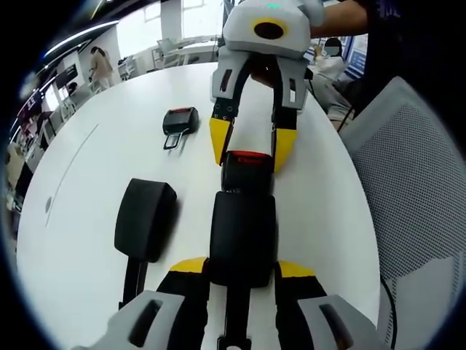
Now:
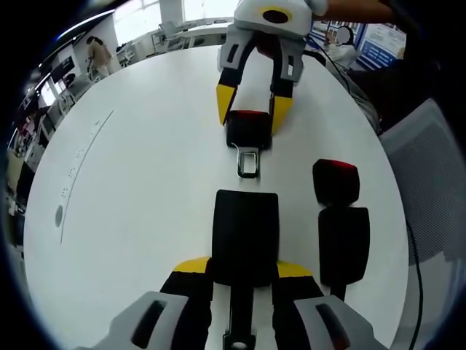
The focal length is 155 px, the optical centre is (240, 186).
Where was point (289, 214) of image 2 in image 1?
[192, 204]
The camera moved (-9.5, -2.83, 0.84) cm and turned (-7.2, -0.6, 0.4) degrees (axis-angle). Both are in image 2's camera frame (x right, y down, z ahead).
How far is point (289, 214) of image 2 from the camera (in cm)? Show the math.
In image 1: (192, 204)
Lens distortion: small
Without the rotation = (192, 204) rotated by (7.2, 0.6, -0.4) degrees = (194, 185)
Shift in x = 194 - 289 = -95 px
Pixels from centre = 194 - 240 = -46 px
Depth = (focal length * move right - pixels from centre * move ahead) / shift = (155 * (-9.5) - (-46) * 0.84) / (-95) = (-1472.5 - (-38.64)) / (-95) = -1433.86 / (-95) = 15.1 cm
